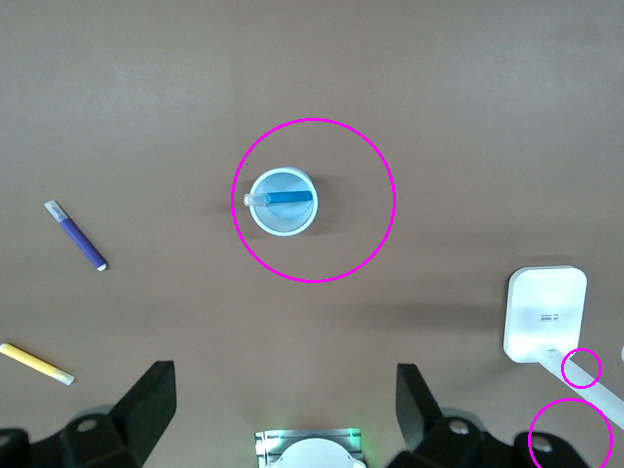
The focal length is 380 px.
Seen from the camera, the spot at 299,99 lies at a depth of 0.556 meters.
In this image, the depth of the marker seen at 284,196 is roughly 0.533 meters.
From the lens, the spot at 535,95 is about 0.550 meters away.
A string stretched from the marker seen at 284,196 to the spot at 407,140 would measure 0.206 meters.
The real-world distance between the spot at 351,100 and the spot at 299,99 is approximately 0.076 meters.
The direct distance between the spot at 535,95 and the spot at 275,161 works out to 0.397 meters.
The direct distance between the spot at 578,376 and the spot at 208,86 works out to 0.688 meters.
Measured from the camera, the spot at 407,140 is 0.568 meters away.
